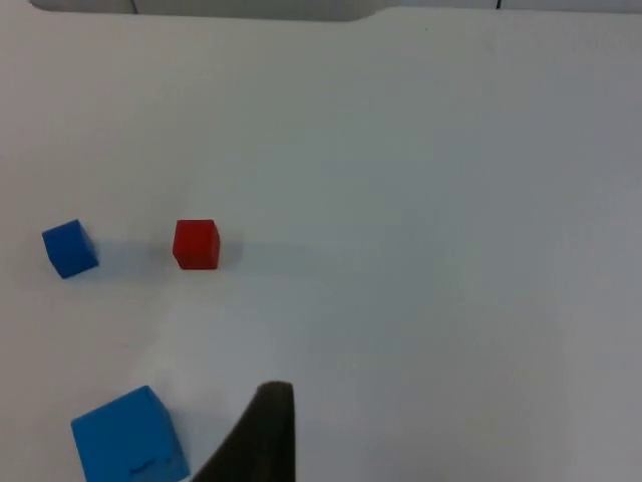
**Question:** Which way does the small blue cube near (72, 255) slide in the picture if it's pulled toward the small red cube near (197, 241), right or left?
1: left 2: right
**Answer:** 2: right

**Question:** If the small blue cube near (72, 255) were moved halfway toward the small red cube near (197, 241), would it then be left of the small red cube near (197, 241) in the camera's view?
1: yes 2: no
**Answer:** 1: yes

